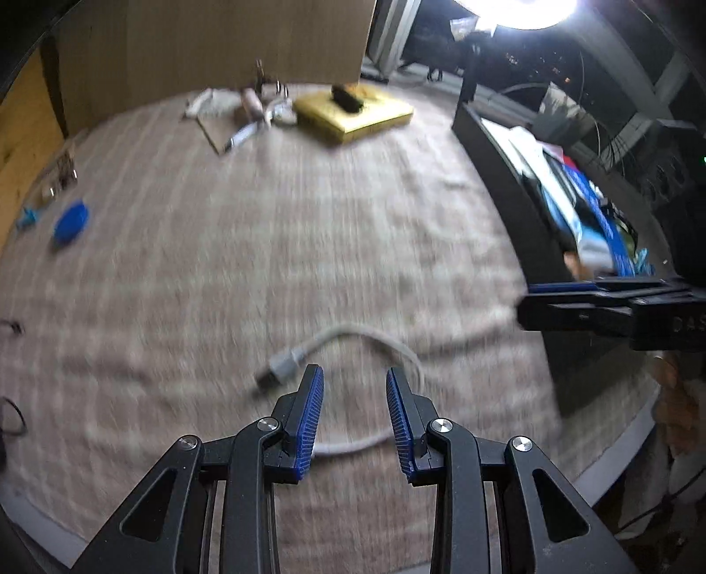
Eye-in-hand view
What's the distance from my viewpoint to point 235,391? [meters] roughly 0.155 meters
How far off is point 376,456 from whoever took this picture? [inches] roughly 6.0 inches
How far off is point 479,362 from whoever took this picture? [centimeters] roughly 19.5 centimeters
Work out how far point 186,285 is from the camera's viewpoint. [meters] roughly 0.176 meters
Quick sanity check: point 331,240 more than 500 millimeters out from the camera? no
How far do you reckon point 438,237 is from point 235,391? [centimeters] roughly 20.9 centimeters
